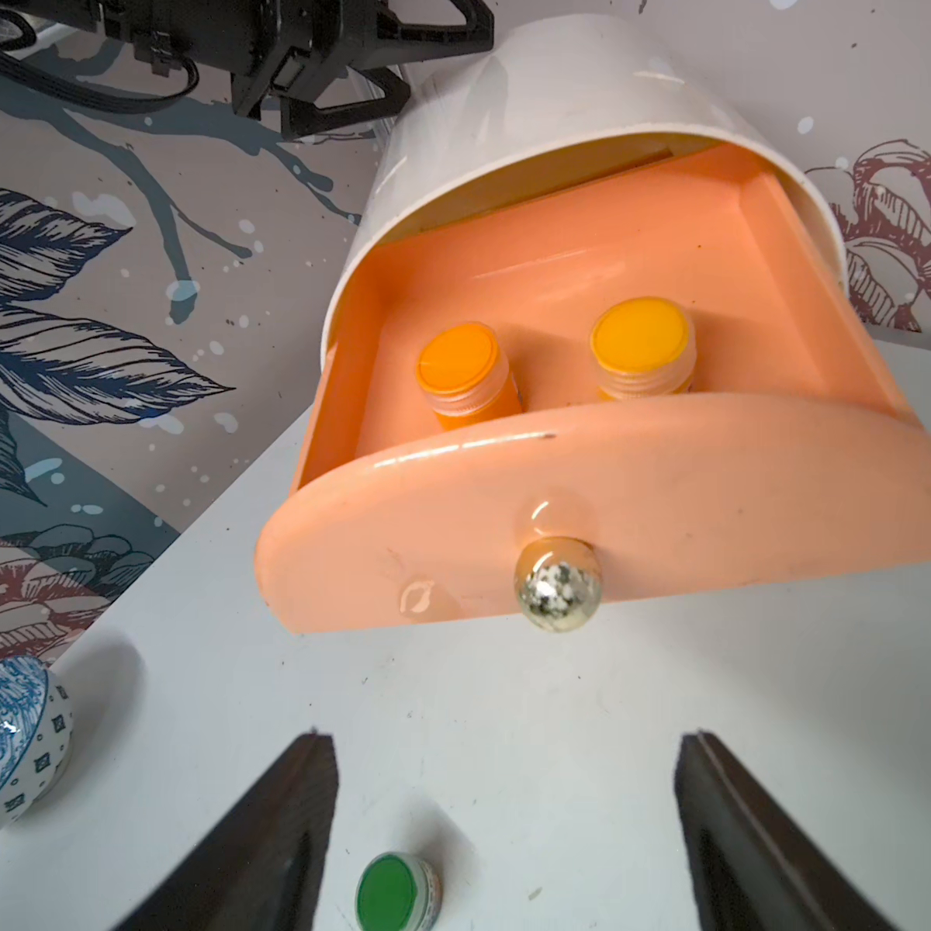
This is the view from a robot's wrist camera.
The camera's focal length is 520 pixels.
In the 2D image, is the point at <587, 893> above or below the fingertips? below
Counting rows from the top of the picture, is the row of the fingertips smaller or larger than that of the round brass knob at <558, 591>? larger
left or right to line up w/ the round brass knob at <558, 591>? right
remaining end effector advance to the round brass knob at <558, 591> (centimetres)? 4
